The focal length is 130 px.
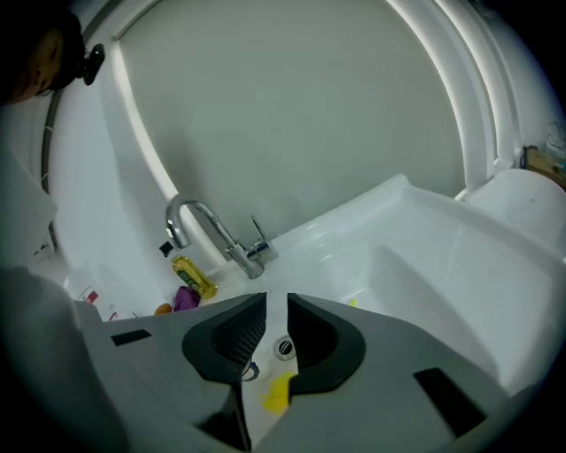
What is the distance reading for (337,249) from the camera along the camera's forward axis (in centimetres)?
28.2

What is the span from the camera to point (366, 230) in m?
0.280

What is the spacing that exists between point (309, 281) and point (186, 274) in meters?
0.320

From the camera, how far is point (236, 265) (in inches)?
14.74

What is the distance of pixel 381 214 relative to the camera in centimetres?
28.7

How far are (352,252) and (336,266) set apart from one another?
0.046 meters

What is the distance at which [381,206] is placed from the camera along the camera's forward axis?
300 millimetres

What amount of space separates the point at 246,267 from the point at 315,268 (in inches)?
6.54

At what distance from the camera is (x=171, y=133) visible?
0.280 meters

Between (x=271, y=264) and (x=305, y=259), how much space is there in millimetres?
94

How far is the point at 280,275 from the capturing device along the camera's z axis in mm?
300

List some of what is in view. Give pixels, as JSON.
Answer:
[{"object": "brush", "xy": [279, 395]}]

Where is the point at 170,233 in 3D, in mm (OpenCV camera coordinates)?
(-181, 13, 177)

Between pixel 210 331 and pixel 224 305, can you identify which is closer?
pixel 210 331

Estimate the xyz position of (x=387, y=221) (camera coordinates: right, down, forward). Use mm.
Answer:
(243, -8, 263)

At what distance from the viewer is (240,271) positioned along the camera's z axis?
1.234ft

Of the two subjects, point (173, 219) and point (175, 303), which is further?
point (175, 303)

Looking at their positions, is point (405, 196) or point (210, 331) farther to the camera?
point (405, 196)
